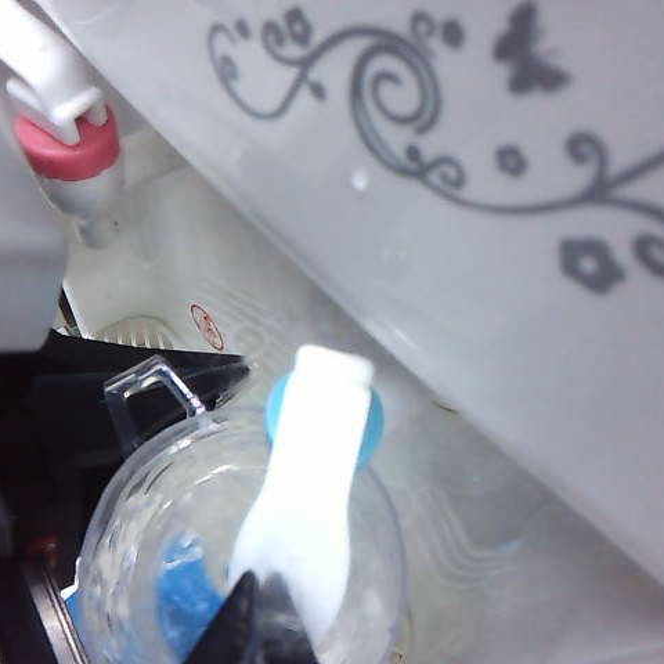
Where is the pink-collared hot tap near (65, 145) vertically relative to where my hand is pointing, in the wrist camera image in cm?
3.8 up

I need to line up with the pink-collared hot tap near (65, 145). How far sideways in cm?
5.6 left

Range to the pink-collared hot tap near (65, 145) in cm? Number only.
16.0

